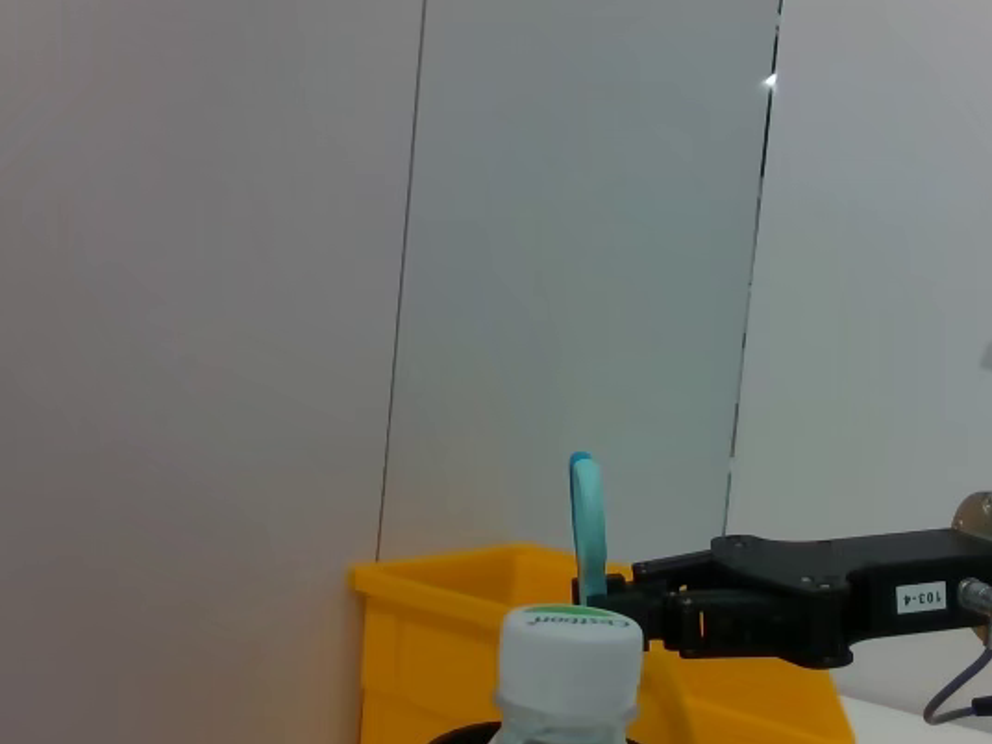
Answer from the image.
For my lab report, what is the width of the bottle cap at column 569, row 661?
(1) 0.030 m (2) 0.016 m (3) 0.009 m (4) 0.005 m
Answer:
1
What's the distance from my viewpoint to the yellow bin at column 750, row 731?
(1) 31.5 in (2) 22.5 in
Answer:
2
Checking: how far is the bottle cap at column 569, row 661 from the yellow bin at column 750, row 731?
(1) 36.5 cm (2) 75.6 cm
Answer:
1
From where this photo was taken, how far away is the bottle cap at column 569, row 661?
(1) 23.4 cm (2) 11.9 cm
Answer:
1
